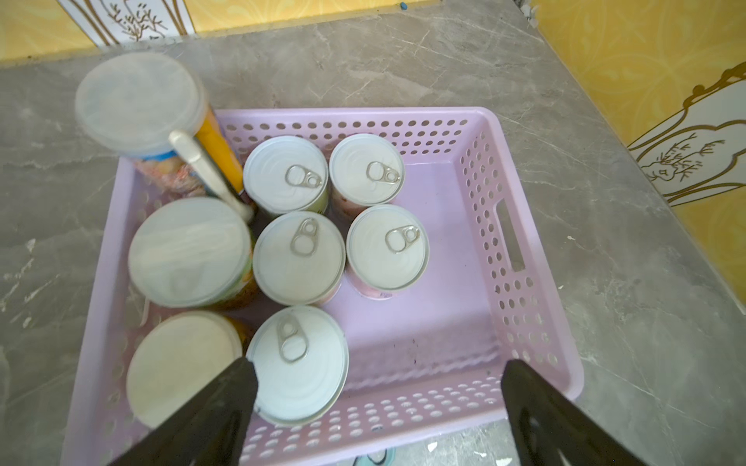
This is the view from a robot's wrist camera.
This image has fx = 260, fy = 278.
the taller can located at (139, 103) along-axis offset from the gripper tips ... 10.1 centimetres
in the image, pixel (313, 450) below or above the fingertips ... Below
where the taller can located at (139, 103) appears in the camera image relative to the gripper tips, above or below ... Above
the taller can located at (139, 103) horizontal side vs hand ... Left
